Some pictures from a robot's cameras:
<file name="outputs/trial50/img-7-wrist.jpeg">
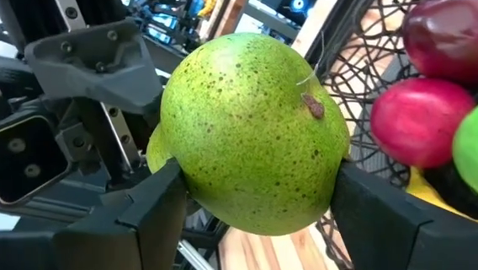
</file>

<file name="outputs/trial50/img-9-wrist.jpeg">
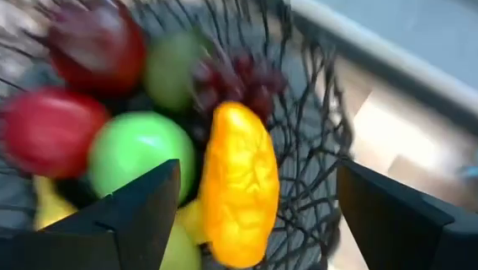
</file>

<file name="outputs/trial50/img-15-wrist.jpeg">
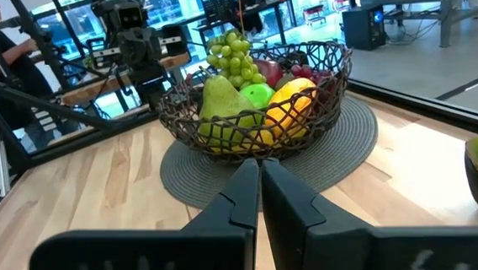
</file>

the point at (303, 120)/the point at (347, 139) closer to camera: point at (303, 120)
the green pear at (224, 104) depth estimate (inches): 13.6
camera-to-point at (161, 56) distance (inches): 22.0
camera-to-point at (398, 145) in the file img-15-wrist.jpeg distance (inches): 14.0
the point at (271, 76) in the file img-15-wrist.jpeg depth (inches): 19.8
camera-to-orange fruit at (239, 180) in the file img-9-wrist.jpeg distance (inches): 7.1
